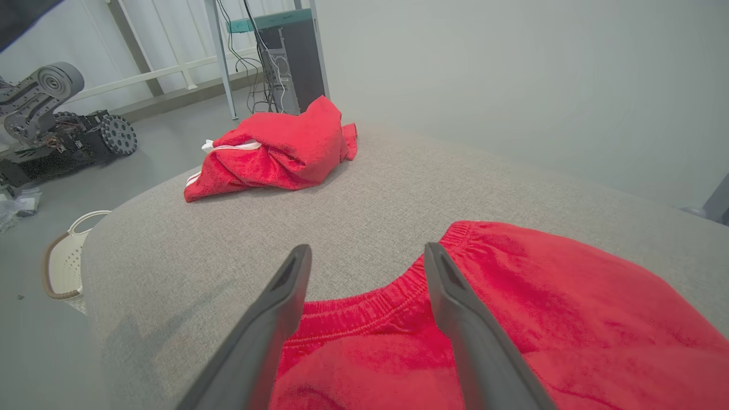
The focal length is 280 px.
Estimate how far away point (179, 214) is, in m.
0.34
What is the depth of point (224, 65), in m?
1.61
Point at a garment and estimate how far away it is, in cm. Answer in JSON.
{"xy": [282, 151], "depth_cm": 32.3}
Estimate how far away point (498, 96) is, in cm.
59.2
